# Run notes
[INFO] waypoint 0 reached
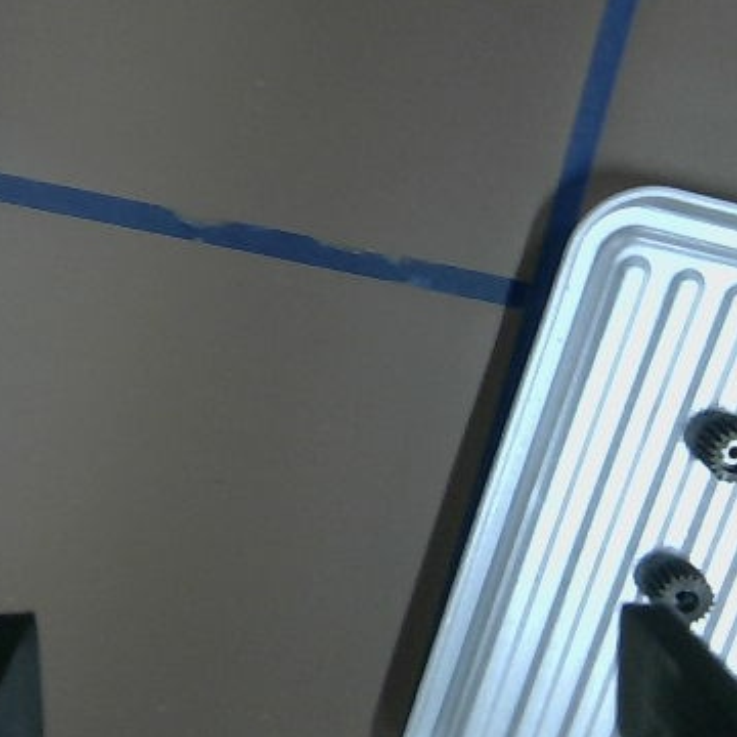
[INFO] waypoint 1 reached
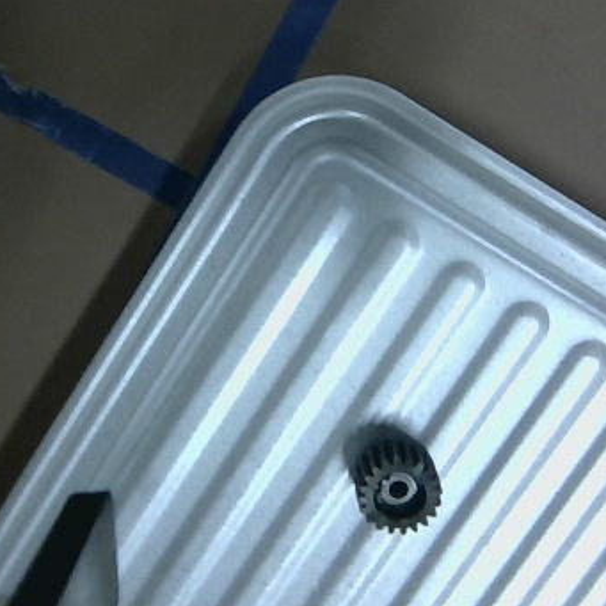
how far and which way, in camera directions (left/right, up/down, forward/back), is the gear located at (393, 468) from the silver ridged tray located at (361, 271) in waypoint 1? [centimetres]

Right: 0.7 centimeters, down: 4.8 centimeters, back: 0.5 centimeters

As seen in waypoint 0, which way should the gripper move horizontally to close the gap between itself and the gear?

Right

